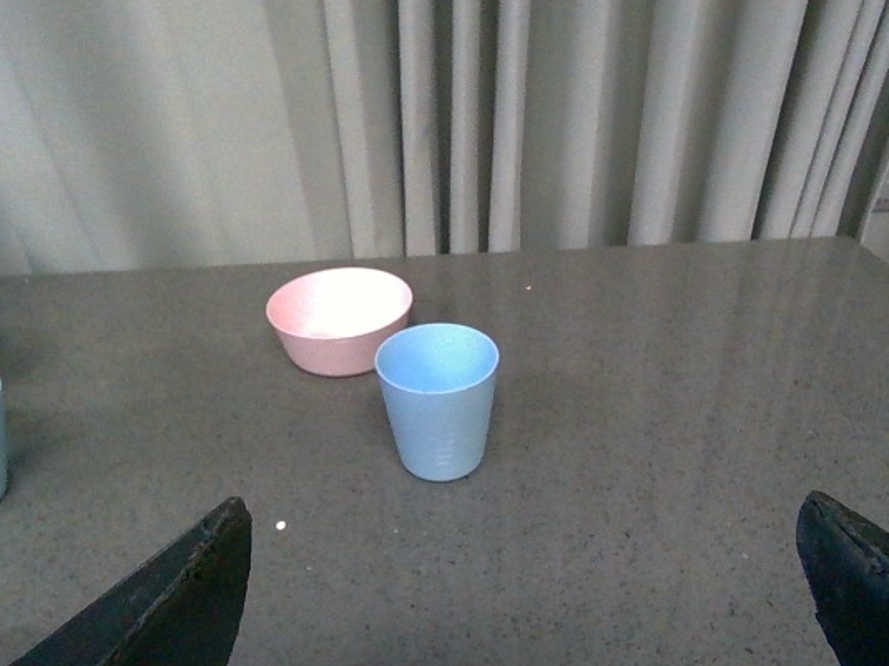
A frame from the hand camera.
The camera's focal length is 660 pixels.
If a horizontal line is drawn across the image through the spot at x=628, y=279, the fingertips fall below it.
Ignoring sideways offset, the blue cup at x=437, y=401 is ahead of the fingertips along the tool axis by 24.6 centimetres.
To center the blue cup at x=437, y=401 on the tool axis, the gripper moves 2.6 centimetres to the left and 14.0 centimetres down.
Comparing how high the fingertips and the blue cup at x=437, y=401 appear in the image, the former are lower.
